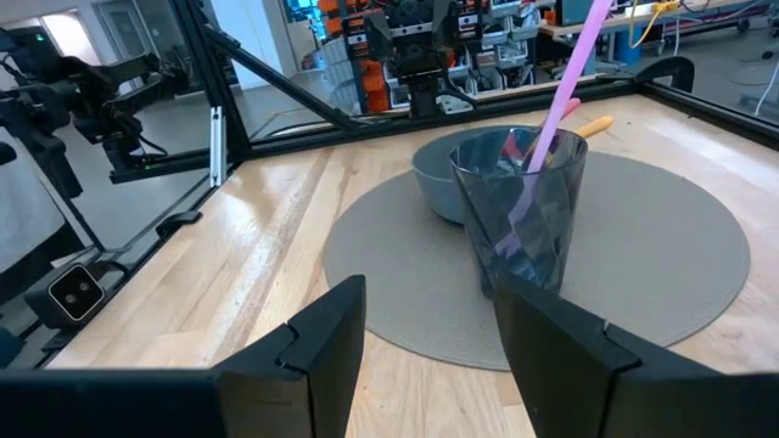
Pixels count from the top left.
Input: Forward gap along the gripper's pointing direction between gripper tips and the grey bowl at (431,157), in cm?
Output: 36.2
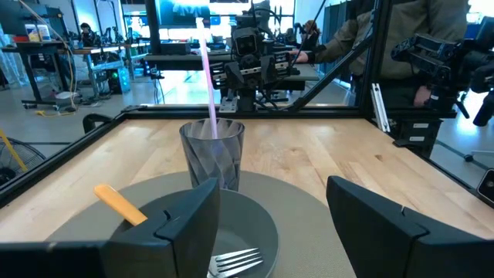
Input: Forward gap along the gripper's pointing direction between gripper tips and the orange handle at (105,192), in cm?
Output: 12.9
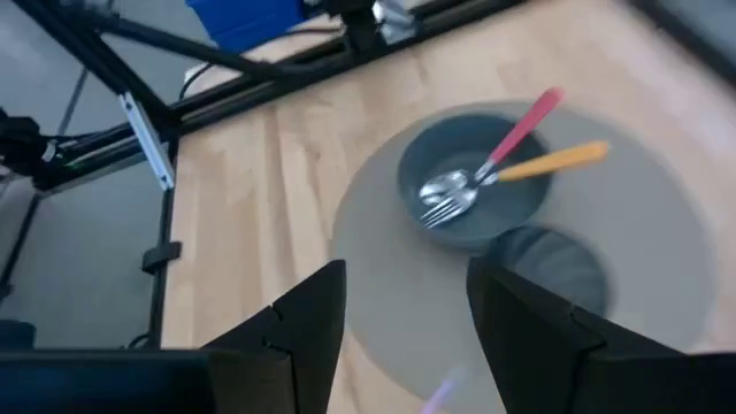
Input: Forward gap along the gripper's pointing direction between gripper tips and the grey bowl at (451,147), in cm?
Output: 33.0
